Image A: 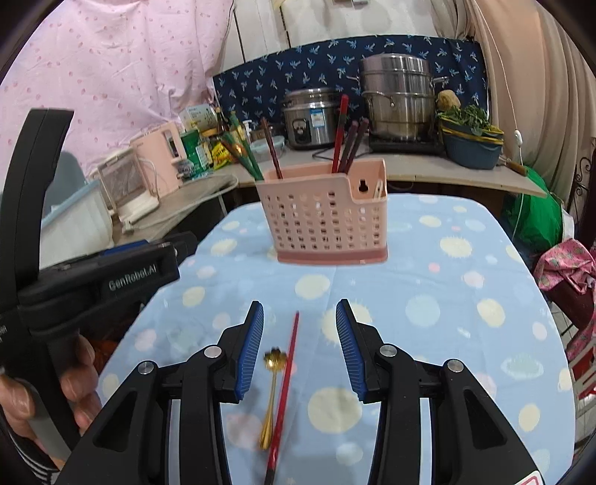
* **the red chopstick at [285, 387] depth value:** 0.22 m
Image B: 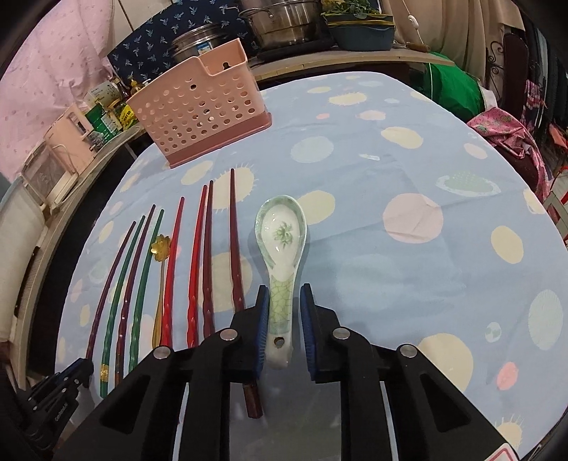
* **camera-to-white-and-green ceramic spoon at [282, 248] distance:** 0.15 m
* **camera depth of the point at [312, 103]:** 0.31 m
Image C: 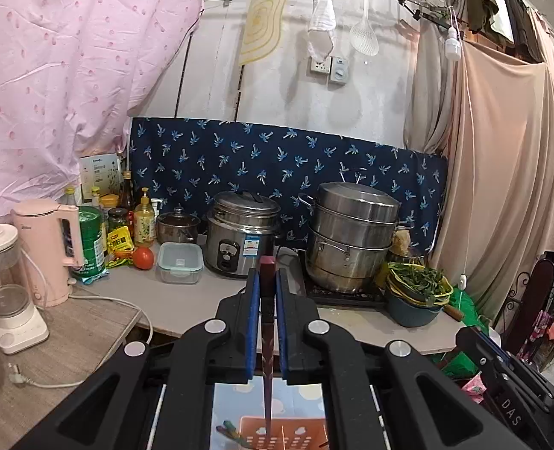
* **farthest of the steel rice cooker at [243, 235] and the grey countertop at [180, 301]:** the steel rice cooker
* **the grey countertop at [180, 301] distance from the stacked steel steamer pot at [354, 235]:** 0.53 m
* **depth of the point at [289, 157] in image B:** 0.23 m
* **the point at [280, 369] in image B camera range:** 0.11 m
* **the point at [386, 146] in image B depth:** 0.19 m
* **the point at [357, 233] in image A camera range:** 0.33 m
